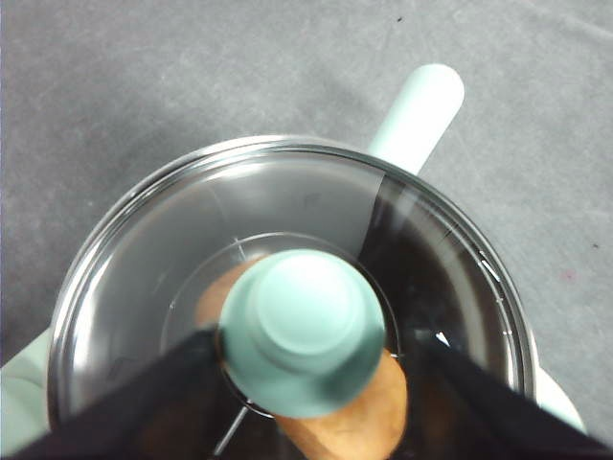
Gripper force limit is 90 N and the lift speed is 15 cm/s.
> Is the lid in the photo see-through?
Yes, it is.
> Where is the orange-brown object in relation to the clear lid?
The orange-brown object is under the clear lid.
> How far is the spot at x=283, y=68 from me, looking through this camera (mm)? Roughly is fine. Tell me briefly.
Roughly 361 millimeters.
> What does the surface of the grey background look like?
It is a mottled grey with small specks.
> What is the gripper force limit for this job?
90 N
